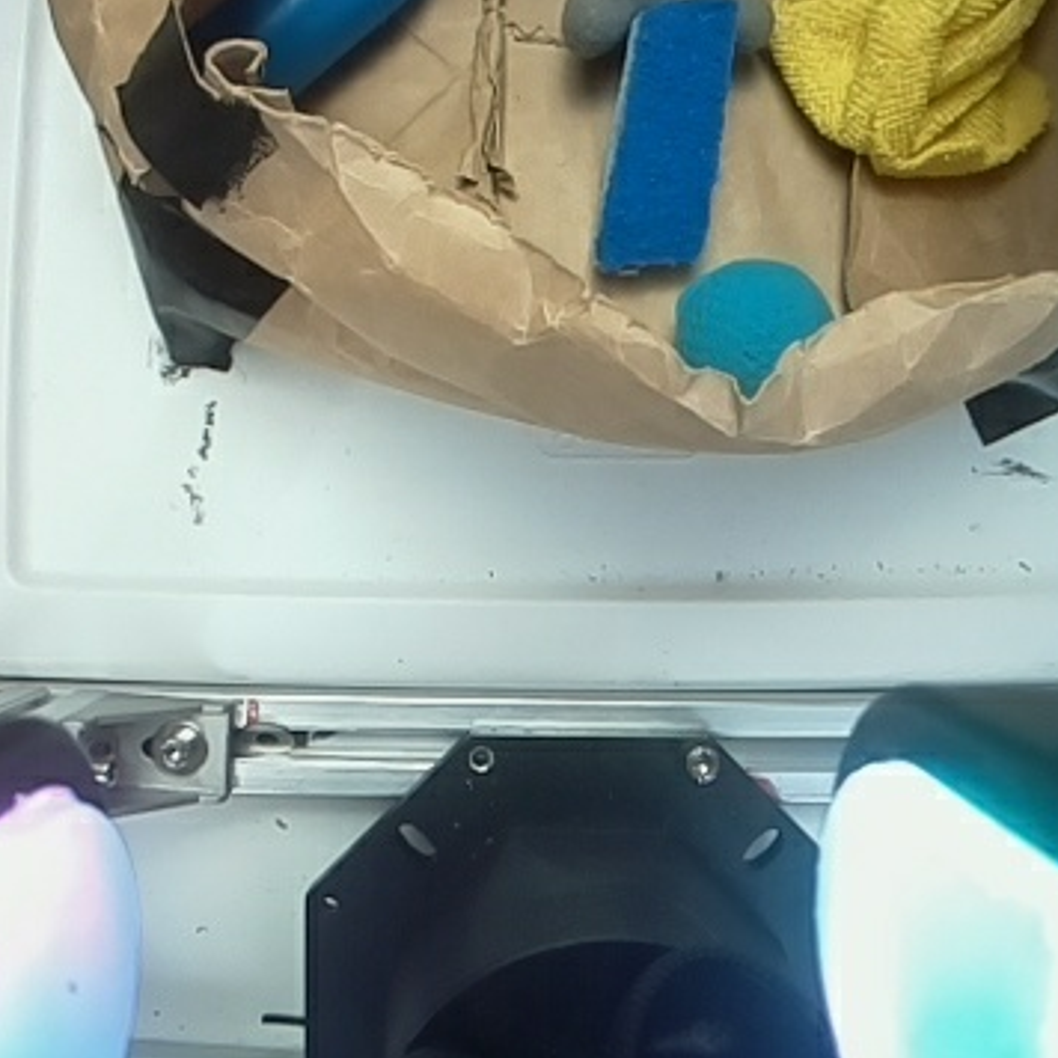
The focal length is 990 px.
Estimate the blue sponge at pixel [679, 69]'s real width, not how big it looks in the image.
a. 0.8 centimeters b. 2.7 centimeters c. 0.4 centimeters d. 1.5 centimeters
b. 2.7 centimeters

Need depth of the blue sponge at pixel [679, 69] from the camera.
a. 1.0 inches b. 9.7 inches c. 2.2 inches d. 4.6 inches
b. 9.7 inches

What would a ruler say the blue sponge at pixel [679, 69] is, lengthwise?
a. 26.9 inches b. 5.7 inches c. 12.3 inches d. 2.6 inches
d. 2.6 inches

